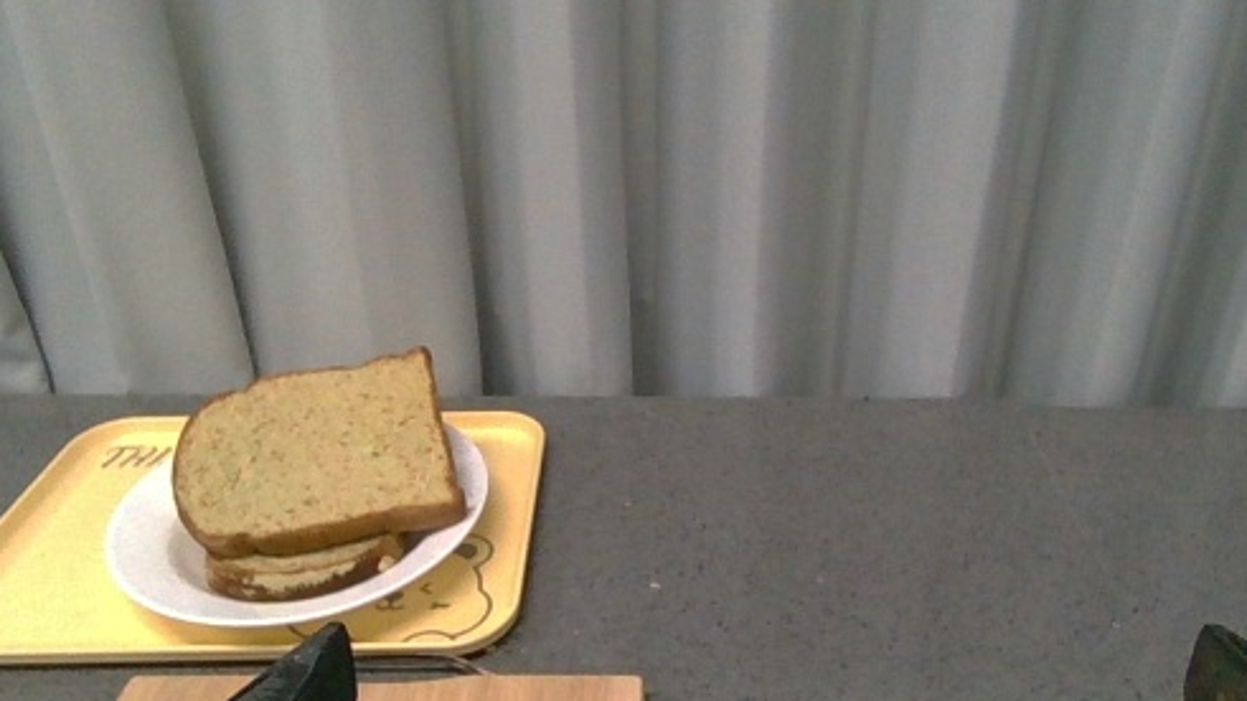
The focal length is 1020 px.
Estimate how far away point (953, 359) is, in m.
0.722
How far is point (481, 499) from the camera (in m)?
0.566
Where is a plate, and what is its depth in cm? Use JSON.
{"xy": [153, 562], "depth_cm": 51.9}
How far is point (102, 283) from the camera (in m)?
0.679
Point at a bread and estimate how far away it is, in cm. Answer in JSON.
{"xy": [306, 460], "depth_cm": 51.4}
